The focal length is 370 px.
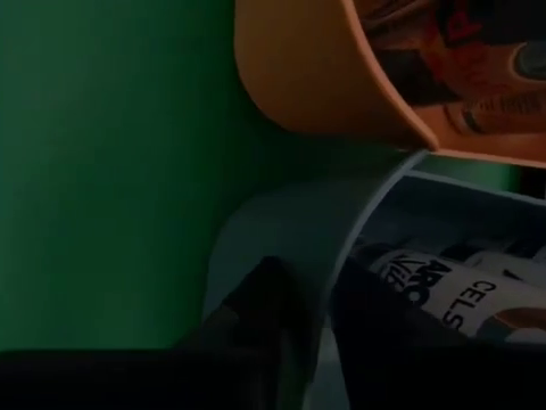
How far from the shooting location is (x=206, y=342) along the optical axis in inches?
2.29

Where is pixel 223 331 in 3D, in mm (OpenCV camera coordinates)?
(-8, 21, 62)

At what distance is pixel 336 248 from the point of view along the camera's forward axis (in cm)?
8.5

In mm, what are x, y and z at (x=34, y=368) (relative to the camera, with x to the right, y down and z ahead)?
(-23, 16, 34)

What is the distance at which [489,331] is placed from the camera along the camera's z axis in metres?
0.10

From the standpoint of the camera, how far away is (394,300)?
0.248 feet

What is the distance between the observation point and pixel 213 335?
0.06 metres

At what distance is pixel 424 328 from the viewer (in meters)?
0.06

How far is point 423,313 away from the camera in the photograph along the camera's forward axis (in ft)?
0.23

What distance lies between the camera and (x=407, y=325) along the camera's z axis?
65 mm

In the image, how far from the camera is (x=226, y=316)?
6.8 cm
